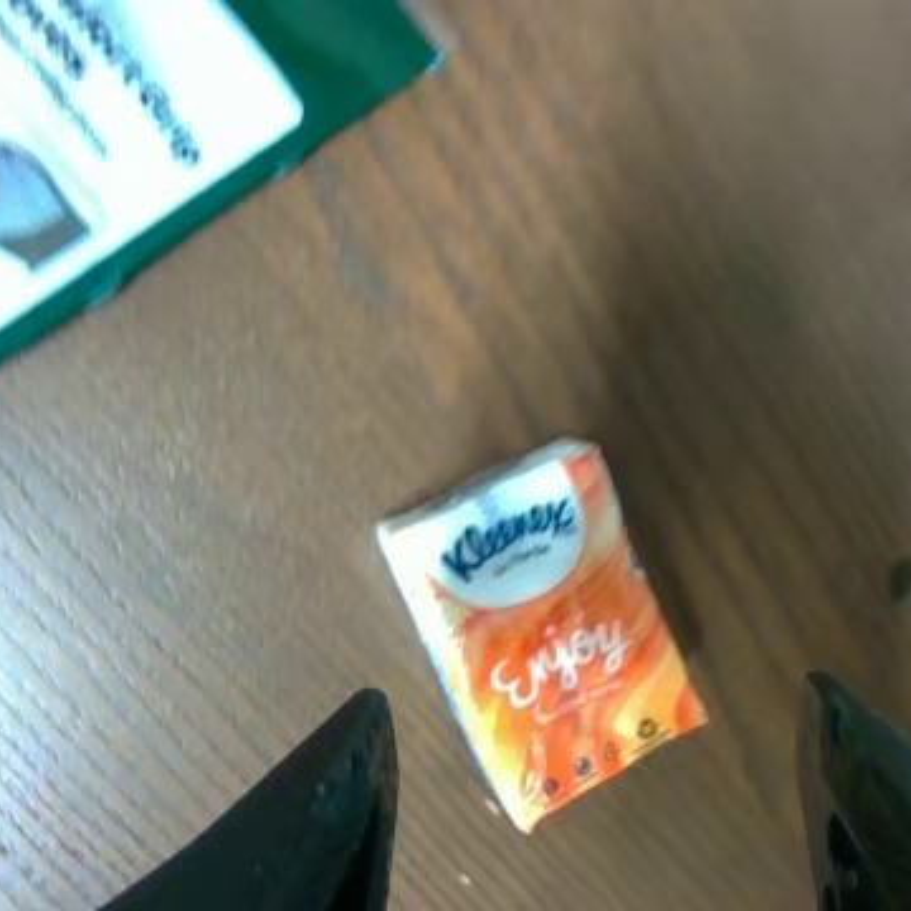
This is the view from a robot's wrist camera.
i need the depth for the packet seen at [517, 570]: 0.176 metres.
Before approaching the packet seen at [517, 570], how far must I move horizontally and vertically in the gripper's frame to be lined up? 0.014 metres left / 0.025 metres down.
